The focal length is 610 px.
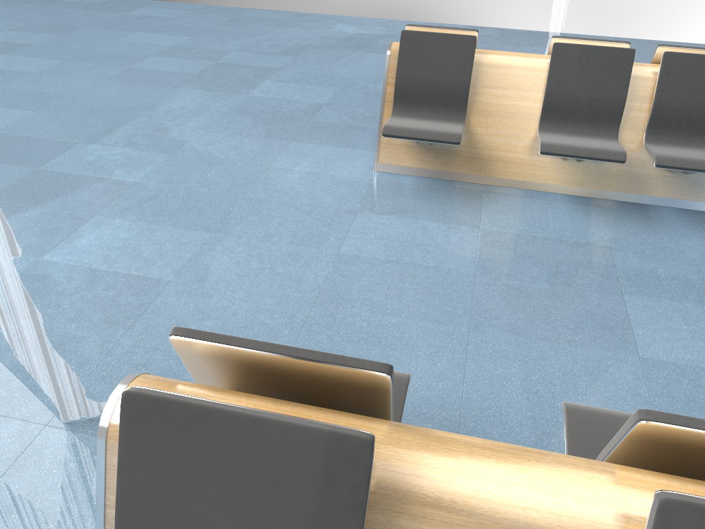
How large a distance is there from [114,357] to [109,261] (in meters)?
0.78

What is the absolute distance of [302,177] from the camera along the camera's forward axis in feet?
13.6

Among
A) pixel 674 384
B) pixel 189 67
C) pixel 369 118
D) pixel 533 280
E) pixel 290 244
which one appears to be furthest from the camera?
pixel 189 67

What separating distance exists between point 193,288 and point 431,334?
46.3 inches

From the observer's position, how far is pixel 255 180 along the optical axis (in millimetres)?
4070

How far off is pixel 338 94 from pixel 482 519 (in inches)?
199

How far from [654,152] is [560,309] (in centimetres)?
136

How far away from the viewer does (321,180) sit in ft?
13.5

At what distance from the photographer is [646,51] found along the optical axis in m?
7.64

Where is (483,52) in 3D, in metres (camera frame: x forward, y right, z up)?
(4.01, 0.86, 1.39)

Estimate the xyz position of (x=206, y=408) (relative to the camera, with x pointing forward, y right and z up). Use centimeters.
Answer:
(113, -27, -27)

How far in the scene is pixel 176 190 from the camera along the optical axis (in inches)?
154

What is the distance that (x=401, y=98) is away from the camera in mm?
4086

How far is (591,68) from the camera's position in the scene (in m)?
3.80

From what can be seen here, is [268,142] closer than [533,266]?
No

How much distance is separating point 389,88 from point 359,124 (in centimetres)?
94

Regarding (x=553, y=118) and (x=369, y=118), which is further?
(x=369, y=118)

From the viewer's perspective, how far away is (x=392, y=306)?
2.92 m

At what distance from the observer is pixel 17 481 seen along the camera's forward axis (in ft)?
6.65

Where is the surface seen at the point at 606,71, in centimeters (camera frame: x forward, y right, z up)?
(379, 157, 120)

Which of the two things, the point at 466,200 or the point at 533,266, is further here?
the point at 466,200

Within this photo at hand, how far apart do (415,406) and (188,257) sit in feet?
4.98

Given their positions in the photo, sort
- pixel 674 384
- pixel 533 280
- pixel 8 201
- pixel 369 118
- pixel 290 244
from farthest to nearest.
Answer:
pixel 369 118 > pixel 8 201 > pixel 290 244 > pixel 533 280 > pixel 674 384
